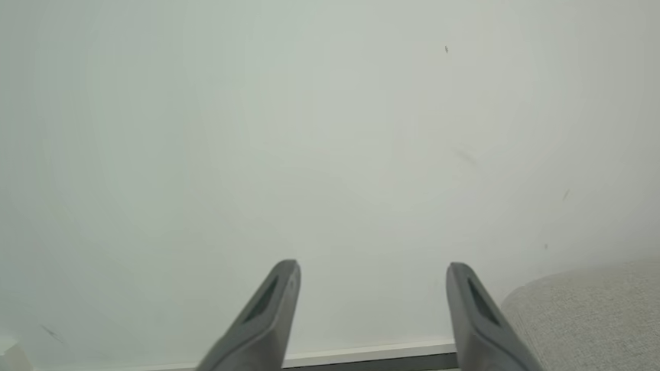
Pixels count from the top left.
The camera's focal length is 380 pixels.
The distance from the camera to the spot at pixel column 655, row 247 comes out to 22 inches.
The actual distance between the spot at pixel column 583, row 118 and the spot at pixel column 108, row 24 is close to 28 inches.
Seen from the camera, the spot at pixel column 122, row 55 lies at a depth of 25 inches.
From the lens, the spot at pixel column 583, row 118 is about 21 inches away.
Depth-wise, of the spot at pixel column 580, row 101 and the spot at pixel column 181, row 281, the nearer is the spot at pixel column 580, row 101.
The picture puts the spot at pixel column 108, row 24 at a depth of 24 inches.
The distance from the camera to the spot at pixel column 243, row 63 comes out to 24 inches.
